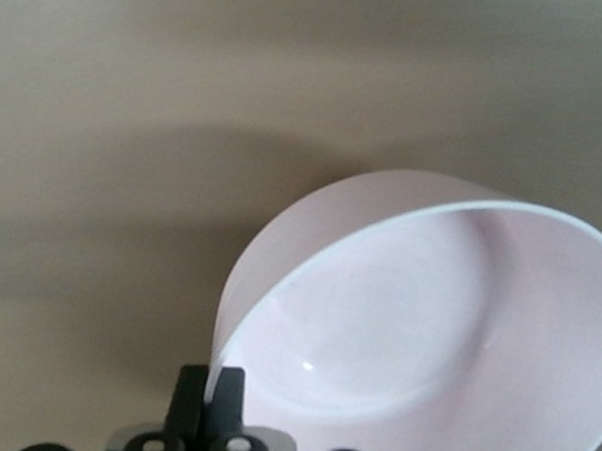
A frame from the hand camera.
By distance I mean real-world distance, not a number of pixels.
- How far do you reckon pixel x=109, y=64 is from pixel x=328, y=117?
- 8.1 centimetres
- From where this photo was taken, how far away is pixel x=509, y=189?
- 24.4 centimetres
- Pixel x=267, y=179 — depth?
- 23.0 centimetres
